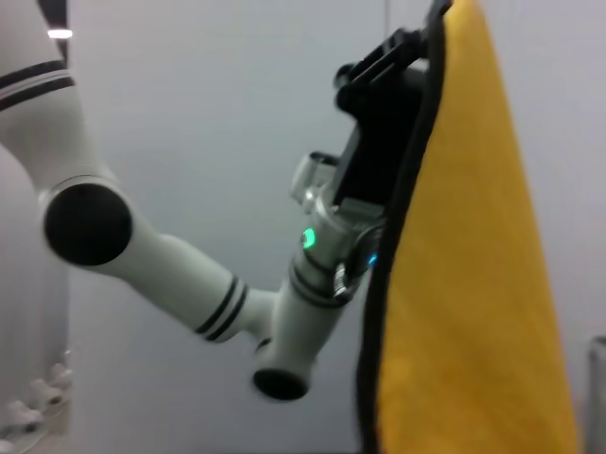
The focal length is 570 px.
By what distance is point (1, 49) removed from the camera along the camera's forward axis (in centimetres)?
40.4

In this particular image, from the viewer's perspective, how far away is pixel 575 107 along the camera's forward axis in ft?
2.52

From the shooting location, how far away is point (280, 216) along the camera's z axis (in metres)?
0.75

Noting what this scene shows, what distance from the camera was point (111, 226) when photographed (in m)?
0.43

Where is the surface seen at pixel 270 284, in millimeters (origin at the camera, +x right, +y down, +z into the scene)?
(-51, 73, 751)

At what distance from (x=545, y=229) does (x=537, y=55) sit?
23.0 centimetres

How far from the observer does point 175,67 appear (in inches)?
29.09

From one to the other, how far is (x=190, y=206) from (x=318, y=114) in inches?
8.07

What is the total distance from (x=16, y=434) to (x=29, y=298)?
66.8 cm

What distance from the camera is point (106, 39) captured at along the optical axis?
733 millimetres

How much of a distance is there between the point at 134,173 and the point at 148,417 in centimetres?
31.5

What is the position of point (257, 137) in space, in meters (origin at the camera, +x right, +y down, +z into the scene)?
(-0.068, -0.119, 0.747)

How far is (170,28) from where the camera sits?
737mm

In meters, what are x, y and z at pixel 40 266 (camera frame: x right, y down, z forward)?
(-1.403, 0.196, 3.020)

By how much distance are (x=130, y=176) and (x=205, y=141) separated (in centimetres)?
10.6

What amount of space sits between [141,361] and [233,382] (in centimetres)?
12.1

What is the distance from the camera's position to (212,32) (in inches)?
29.15

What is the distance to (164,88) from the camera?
29.09 inches
